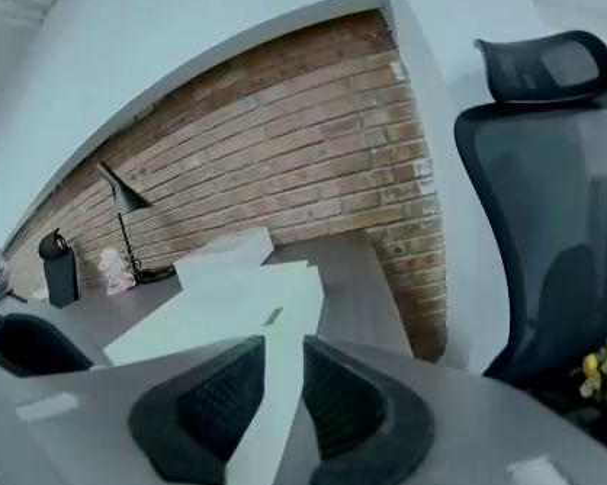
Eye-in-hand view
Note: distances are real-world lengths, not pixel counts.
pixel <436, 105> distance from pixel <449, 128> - 3 in
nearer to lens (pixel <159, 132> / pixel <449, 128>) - Pixel <449, 128>
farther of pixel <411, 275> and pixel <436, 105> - Pixel <411, 275>
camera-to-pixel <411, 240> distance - 28 in
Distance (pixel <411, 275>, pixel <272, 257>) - 19 in
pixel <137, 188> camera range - 32 in
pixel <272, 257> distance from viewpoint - 27 in
